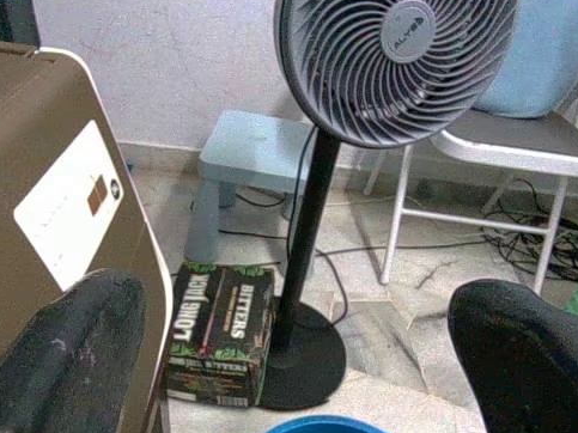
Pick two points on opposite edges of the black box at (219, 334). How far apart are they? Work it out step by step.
Real size ≈ 26.1 cm
Opposite edges: (213, 403), (226, 266)
Apparent size = √((226 - 213)² + (403 - 266)²) = 138 px
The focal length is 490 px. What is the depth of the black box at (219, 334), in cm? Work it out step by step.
Depth = focal length × real size / apparent size = 490 × 26.1 / 138 = 92.7 cm
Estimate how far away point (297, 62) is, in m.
0.503
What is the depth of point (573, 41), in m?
1.073
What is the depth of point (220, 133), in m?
1.125
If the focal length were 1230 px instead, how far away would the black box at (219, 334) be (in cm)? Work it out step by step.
Depth = focal length × real size / apparent size = 1230 × 26.1 / 138 = 232.6 cm
